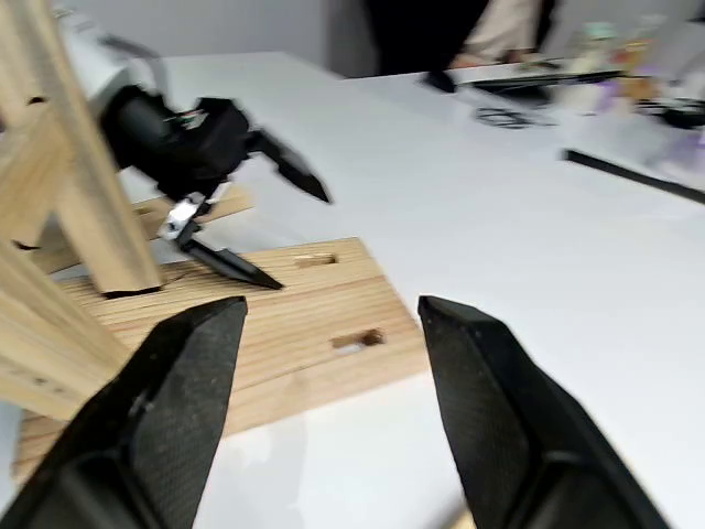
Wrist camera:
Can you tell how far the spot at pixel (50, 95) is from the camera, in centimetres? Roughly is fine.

15 centimetres.

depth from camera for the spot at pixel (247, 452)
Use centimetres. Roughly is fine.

18 centimetres.

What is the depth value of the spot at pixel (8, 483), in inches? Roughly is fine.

6 inches.

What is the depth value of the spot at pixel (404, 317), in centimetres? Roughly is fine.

25 centimetres.

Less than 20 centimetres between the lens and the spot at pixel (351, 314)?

Nope.

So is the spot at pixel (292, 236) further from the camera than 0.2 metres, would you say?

Yep.

